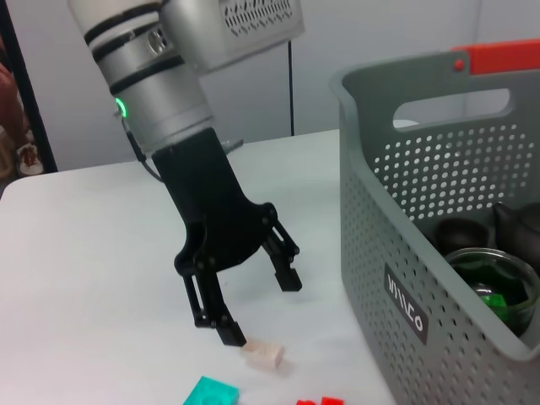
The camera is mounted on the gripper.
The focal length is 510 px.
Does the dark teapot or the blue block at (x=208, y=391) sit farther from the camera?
dark teapot
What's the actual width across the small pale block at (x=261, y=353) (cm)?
2.0
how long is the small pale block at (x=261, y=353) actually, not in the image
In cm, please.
3.5
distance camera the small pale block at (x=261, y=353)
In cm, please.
41.9
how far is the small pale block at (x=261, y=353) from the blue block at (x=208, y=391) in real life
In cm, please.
5.8
